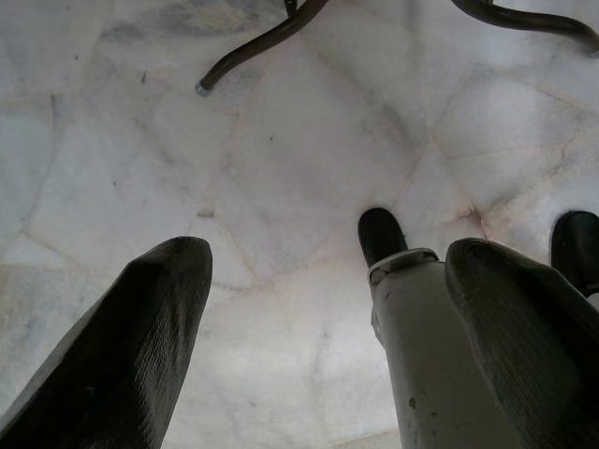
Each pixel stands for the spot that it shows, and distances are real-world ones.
> Measure how far the spot at <259, 346> and the spot at <187, 32> are from each other.
56.3 cm
> need distance the spot at <151, 293> to the spot at <292, 187>
58.0 cm
> What's the length of the vector from the spot at <277, 156> to the spot at <32, 228>?
49.8 cm
> Who is nearer to the camera, the spot at <151, 293> or the spot at <292, 187>?
the spot at <151, 293>
> Please report the distance between the lens and the spot at <481, 331>.
8.5 cm
